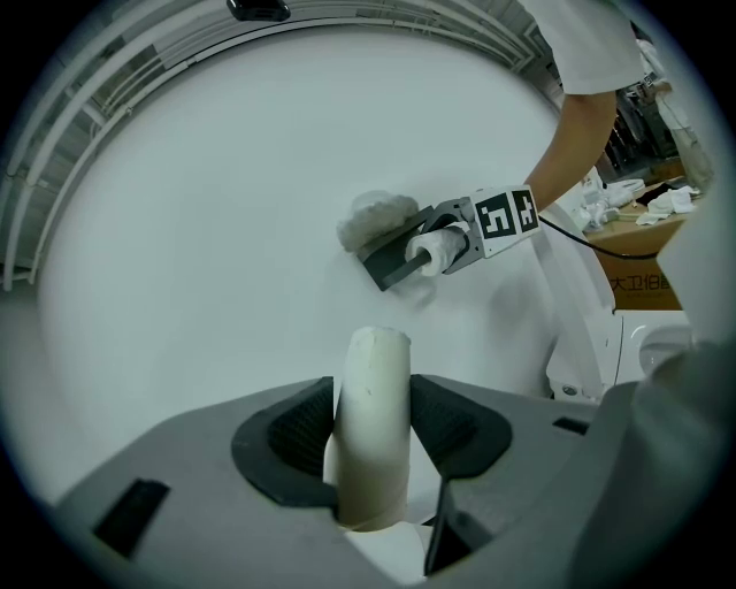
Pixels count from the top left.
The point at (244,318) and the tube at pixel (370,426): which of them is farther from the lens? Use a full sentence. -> Comparing the point at (244,318) with the tube at pixel (370,426), the object at greater depth is the point at (244,318).
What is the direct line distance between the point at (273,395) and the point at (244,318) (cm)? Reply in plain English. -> Straight-line distance, the point at (273,395) to the point at (244,318): 34.6 centimetres.
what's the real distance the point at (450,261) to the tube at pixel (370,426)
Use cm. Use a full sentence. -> The point at (450,261) and the tube at pixel (370,426) are 28.4 centimetres apart.
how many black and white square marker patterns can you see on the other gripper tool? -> there are two marker patterns visible on it.
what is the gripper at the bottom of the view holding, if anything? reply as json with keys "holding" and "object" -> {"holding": true, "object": "white cylinder"}
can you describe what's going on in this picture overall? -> it's a fisheye view over a big white surface, with a gripper in the foreground. a person's arm reaches in from the right by a second gripper tool, near a fluffy white item and a dark gray piece. there's a cardboard box with white stuff on it off to the right, and white pipes or rails along the top left.
